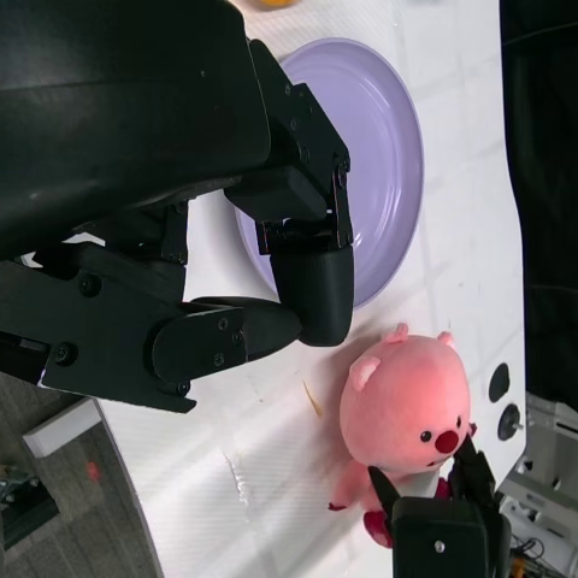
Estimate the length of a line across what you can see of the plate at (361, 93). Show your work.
Physical size ≈ 18.9 cm
Edge pixels: (333, 38), (401, 262)
Size in the image = √((401 - 333)² + (262 - 38)²) = 234 px
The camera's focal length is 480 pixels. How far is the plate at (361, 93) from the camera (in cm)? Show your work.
Depth = focal length × physical size / size in the image = 480 × 18.9 / 234 = 38.8 cm
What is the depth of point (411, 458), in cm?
38.4
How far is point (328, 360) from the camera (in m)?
0.43
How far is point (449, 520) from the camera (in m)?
0.33
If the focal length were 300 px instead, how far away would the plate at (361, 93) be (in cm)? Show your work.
Depth = focal length × physical size / size in the image = 300 × 18.9 / 234 = 24.2 cm
